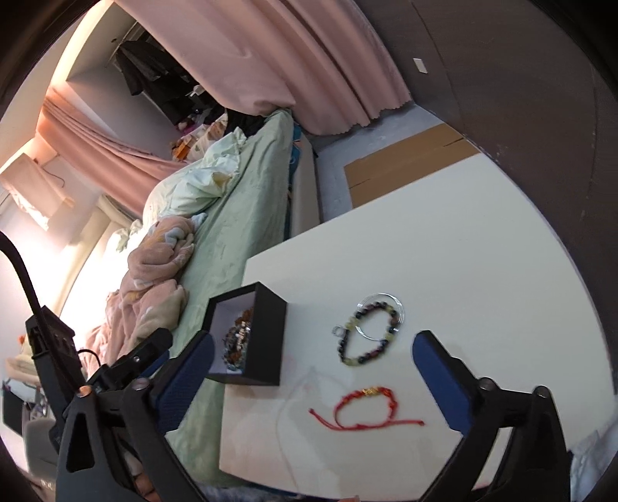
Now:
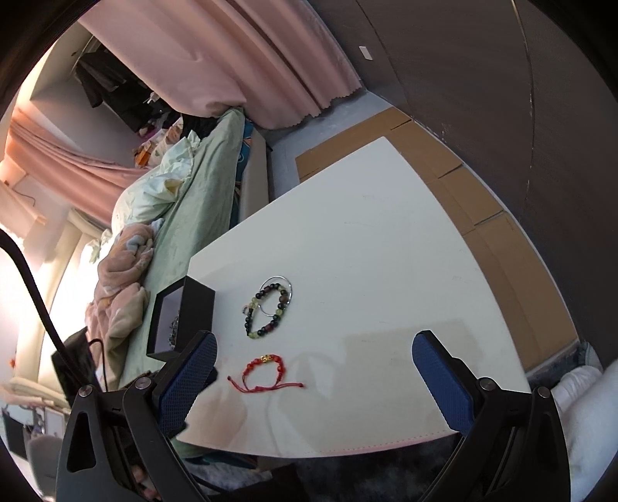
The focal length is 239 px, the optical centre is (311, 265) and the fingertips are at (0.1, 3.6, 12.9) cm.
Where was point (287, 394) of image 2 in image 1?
[403, 433]
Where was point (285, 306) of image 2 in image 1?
[395, 330]
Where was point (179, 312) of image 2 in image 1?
[248, 325]
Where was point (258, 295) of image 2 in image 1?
[359, 315]
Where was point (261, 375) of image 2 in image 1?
[363, 410]
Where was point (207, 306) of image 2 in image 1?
[278, 320]
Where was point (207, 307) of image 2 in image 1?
[279, 322]
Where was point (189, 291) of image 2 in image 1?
[261, 300]
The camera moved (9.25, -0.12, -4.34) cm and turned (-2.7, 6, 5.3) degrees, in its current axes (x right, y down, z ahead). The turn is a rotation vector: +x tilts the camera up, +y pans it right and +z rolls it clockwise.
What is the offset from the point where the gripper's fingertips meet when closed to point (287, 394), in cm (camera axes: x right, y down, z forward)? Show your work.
Same point in image 1: (403, 433)
Lens distortion: too large to triangulate
Depth by eye ~ 20.9 cm
Right of the camera ~ -2.4 cm
Down from the camera ~ 12.6 cm
From the fingertips = (right, down, depth) - fingertips = (-2.4, 12.6, 20.9) - (0.1, 3.6, 12.9) = (-2.5, 9.0, 8.0) cm
Between the fingers? no
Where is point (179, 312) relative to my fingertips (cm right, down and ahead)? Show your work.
Same point in image 1: (248, 325)
Lens distortion: too large to triangulate
Depth by eye ~ 27.9 cm
Right of the camera ~ -17.7 cm
Down from the camera ~ 6.3 cm
From the fingertips = (right, down, depth) - fingertips = (-17.7, 6.3, 27.9) - (0.1, 3.6, 12.9) = (-17.8, 2.7, 15.0) cm
Between the fingers? no
